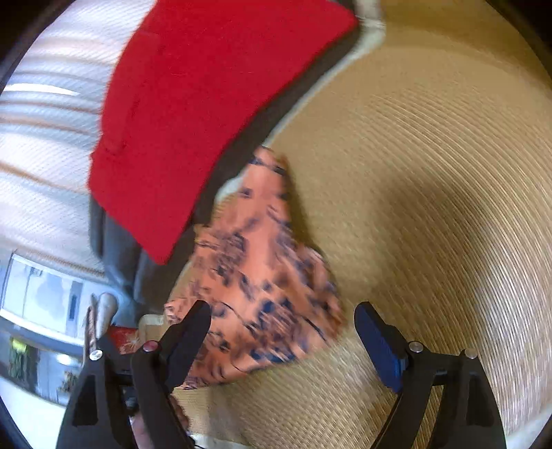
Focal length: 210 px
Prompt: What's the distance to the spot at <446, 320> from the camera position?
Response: 11.0 centimeters

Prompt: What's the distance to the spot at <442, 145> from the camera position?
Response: 13.7 centimeters

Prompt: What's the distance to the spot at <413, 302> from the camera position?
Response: 13.5 centimeters

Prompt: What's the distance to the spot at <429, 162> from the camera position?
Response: 14.7 centimeters

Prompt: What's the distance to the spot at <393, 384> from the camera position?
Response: 6.0 centimeters

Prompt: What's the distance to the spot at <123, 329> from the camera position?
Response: 78.7 centimeters

